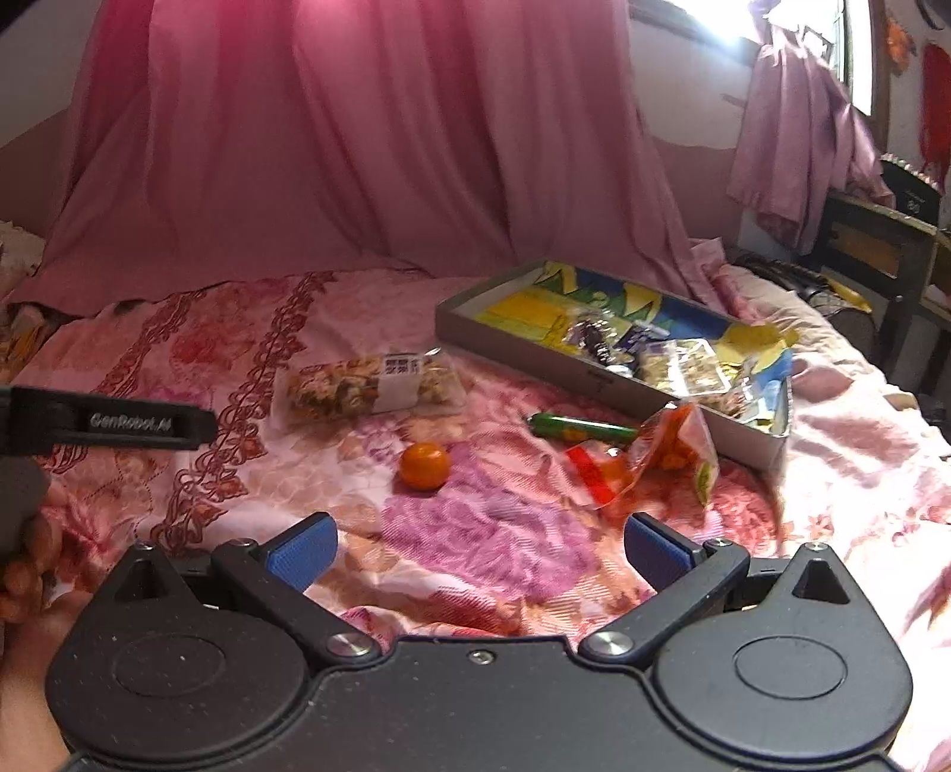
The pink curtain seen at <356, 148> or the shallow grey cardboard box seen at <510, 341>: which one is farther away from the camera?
Probably the pink curtain.

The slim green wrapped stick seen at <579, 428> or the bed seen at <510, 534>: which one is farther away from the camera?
Probably the slim green wrapped stick.

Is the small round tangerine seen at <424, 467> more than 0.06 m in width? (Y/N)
N

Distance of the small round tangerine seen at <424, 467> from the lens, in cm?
I'd estimate 28.2 cm.

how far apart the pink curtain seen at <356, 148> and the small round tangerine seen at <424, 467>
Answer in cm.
My estimate is 53.4 cm.

